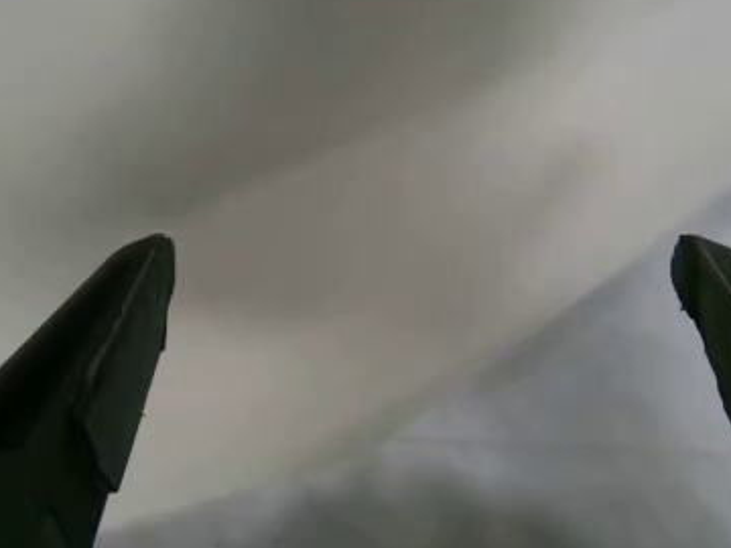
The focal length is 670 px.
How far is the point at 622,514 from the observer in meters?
0.61

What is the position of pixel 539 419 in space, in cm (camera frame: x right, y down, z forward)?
(17.2, 14.5, 65.8)

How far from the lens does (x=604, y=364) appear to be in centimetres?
64.1

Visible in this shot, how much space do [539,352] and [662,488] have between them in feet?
0.54

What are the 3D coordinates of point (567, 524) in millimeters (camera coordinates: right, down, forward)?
(191, 239, 627)

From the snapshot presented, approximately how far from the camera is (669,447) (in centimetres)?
60.6

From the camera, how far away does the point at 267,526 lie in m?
0.76

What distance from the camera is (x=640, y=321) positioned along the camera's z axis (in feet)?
2.07

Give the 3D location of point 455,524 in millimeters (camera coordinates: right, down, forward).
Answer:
(90, 254, 671)

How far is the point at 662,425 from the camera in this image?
0.61 metres

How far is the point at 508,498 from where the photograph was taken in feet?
2.15

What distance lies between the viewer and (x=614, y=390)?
2.083 feet

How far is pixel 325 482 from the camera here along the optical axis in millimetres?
737
